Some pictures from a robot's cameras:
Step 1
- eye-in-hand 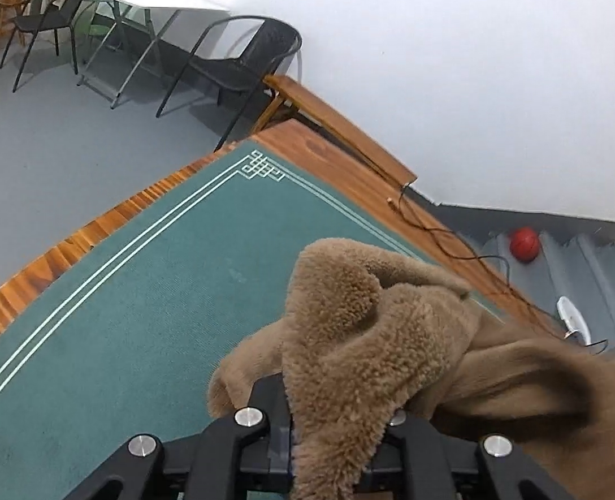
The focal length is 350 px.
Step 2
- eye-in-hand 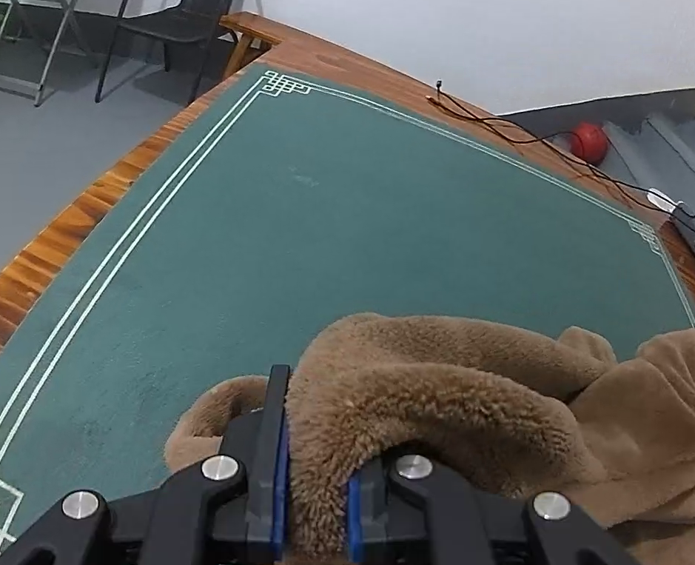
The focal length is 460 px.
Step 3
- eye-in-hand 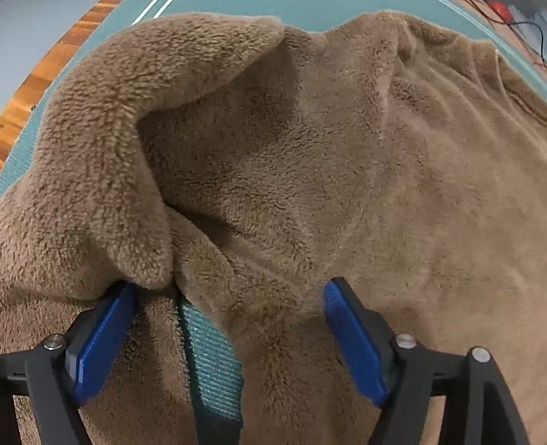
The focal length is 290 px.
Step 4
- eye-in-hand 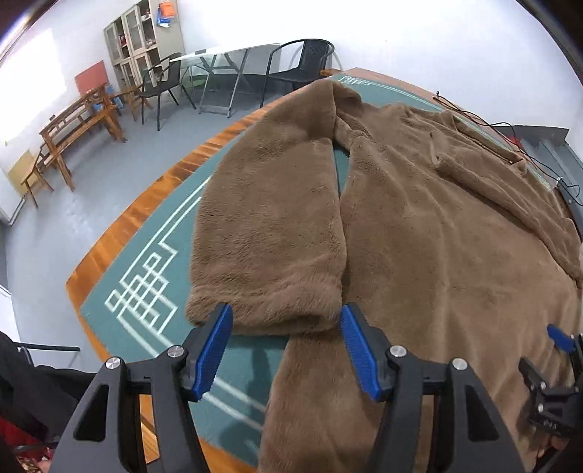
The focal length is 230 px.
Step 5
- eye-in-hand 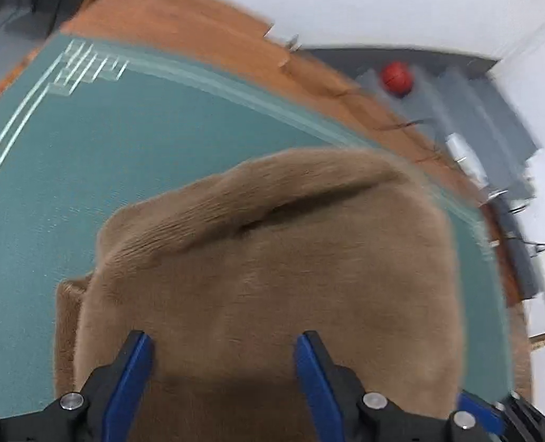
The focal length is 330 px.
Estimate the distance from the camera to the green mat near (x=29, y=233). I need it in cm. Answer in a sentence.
From the look of it, the green mat near (x=29, y=233) is 16.6cm from the camera.
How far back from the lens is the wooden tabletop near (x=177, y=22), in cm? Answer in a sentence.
In this image, the depth of the wooden tabletop near (x=177, y=22) is roughly 38.1cm.
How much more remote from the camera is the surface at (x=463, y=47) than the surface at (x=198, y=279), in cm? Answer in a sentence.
The depth gap between the surface at (x=198, y=279) and the farther surface at (x=463, y=47) is 144.8cm.
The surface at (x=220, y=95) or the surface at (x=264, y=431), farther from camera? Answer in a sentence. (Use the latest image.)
Between the surface at (x=220, y=95) and the surface at (x=264, y=431), the object deeper in the scene is the surface at (x=220, y=95).
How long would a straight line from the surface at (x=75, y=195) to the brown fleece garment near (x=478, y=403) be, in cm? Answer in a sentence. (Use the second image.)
Measured point to point, the surface at (x=75, y=195) and the brown fleece garment near (x=478, y=403) are 164.5cm apart.
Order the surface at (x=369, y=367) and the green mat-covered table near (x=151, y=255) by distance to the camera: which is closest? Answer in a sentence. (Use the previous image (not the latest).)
Of the surface at (x=369, y=367) and the green mat-covered table near (x=151, y=255), the lower depth value goes to the surface at (x=369, y=367).
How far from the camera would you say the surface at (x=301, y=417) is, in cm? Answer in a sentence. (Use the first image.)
The distance between the camera and the surface at (x=301, y=417) comes out to 7.7cm.
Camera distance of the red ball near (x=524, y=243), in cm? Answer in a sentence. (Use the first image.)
Measured from the camera, the red ball near (x=524, y=243) is 176.2cm away.
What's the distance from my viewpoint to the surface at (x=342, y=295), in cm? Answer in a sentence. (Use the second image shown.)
Measured from the camera, the surface at (x=342, y=295) is 38.1cm away.
